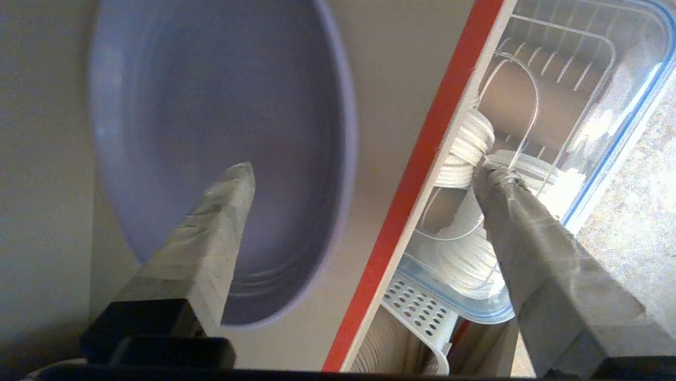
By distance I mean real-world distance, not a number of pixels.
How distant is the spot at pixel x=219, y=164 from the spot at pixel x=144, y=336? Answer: 12.5 cm
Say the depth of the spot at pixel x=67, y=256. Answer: 30.6 cm
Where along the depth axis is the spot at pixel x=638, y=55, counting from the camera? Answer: 23.6 cm
